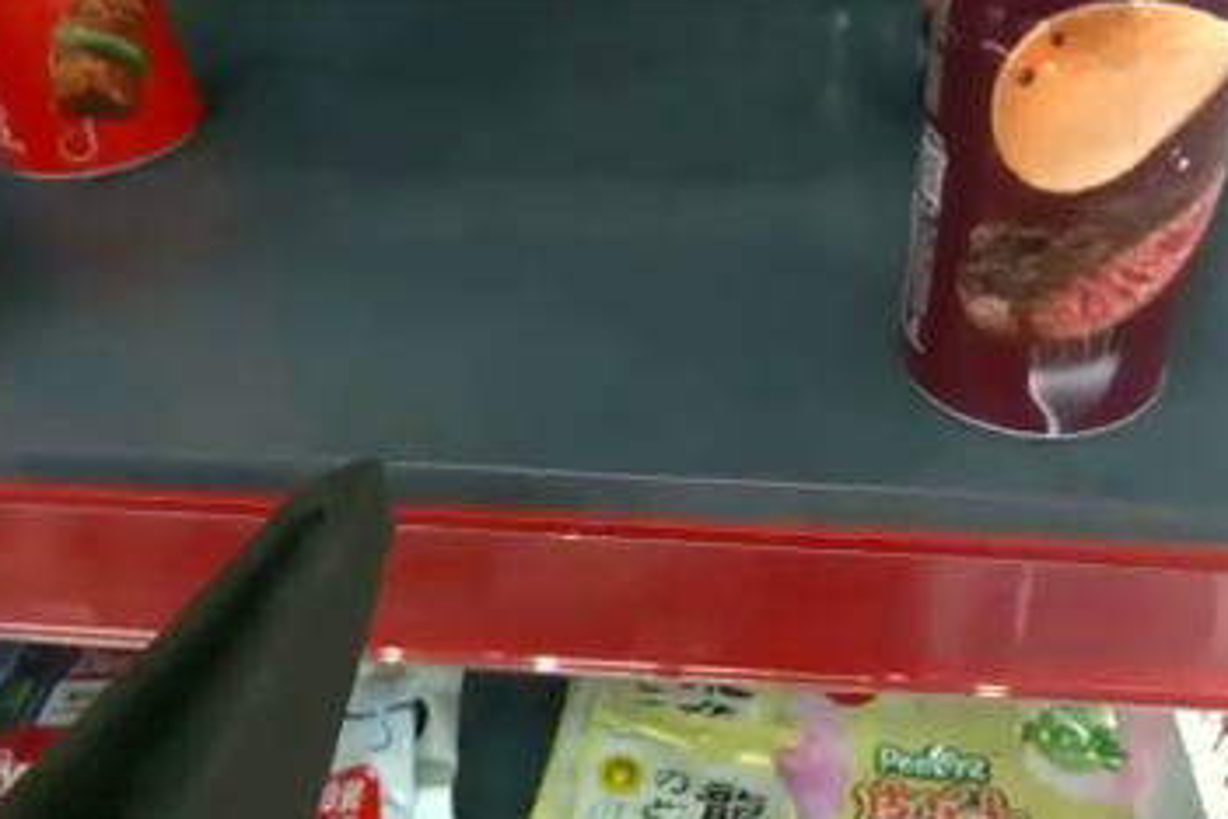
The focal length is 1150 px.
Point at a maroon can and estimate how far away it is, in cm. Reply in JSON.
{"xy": [1110, 19], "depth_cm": 20.5}
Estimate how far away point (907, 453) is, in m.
0.269
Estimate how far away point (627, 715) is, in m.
0.681
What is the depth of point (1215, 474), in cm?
26.2
